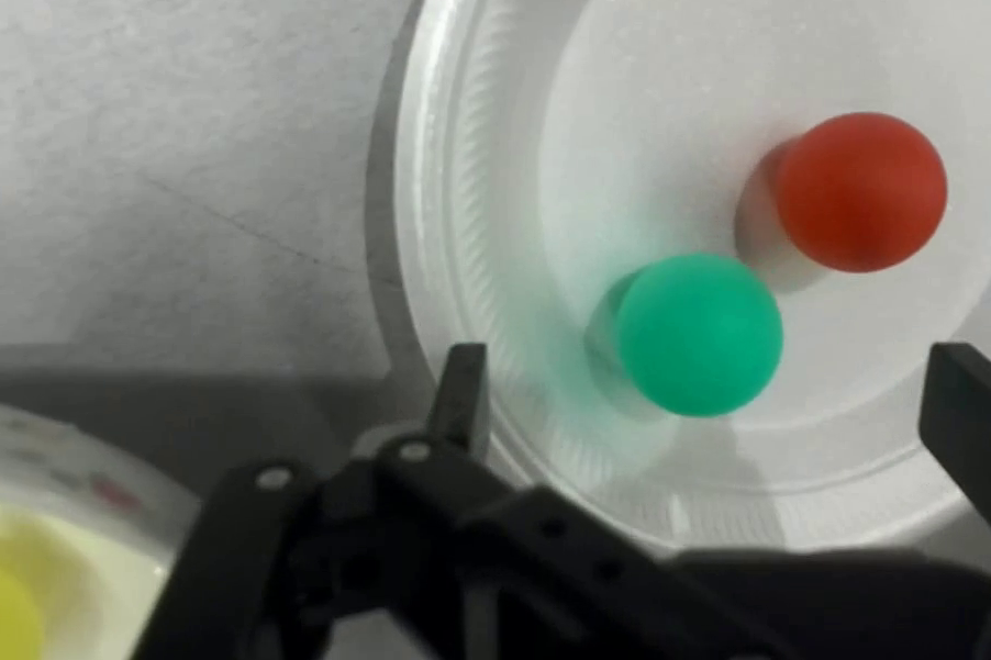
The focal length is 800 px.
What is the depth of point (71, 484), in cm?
11.6
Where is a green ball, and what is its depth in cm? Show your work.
Position in the image: (697, 315)
Edges: (615, 336), (782, 336)
Apparent size = 782 - 615 = 167 px
Actual size ~ 4.0 cm
Depth = focal length * actual size / apparent size = 800 * 4.0 / 167 = 19.2 cm
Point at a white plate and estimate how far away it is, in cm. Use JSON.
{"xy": [677, 10], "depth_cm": 19.7}
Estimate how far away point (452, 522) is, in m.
0.10
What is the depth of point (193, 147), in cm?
17.5
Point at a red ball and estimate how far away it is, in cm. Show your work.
Position in the image: (857, 178)
Edges: (836, 117), (886, 267)
Apparent size = sqrt((886 - 836)**2 + (267 - 117)**2) = 158 px
Actual size ~ 3.8 cm
Depth = focal length * actual size / apparent size = 800 * 3.8 / 158 = 19.2 cm
